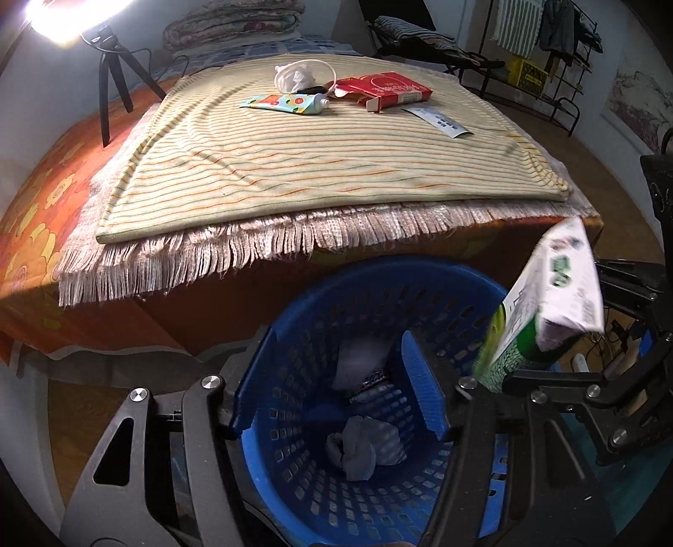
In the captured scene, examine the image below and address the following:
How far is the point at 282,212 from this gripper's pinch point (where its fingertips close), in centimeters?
8.1

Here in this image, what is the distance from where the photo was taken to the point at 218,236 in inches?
5.69

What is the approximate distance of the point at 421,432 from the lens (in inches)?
12.91

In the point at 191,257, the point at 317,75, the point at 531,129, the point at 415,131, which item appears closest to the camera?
the point at 191,257

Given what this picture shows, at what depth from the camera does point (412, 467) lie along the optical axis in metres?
0.28

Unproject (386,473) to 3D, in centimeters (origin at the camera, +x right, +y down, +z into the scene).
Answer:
(7.2, 30.2, 28.3)

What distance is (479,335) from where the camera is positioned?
0.768 feet

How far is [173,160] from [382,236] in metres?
0.19

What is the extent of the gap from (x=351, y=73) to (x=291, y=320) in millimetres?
414

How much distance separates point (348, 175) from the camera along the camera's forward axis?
0.18m

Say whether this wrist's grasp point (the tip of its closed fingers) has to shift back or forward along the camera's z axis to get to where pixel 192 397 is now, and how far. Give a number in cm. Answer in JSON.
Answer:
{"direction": "back", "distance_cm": 6.6}

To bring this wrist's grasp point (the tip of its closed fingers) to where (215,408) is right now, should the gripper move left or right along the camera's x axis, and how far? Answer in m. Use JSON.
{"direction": "left", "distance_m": 0.037}

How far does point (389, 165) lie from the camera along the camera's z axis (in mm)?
195

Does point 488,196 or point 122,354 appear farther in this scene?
point 122,354

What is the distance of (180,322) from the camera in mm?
193

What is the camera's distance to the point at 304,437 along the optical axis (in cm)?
27.9

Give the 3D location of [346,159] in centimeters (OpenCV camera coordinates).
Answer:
(0.7, -8.4, 19.2)

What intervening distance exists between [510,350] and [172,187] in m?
0.24

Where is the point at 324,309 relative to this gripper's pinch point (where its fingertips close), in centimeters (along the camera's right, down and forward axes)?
(-1.0, -0.1, 7.0)

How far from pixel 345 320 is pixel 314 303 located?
0.227 ft

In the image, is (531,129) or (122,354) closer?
(122,354)

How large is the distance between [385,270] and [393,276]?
1.4 cm

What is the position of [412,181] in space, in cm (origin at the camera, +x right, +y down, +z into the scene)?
(5.7, -6.3, 18.2)

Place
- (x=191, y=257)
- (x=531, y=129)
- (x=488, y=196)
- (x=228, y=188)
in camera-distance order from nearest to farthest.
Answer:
(x=191, y=257), (x=228, y=188), (x=488, y=196), (x=531, y=129)

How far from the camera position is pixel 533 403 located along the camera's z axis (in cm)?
5.9

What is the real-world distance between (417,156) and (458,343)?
0.21m
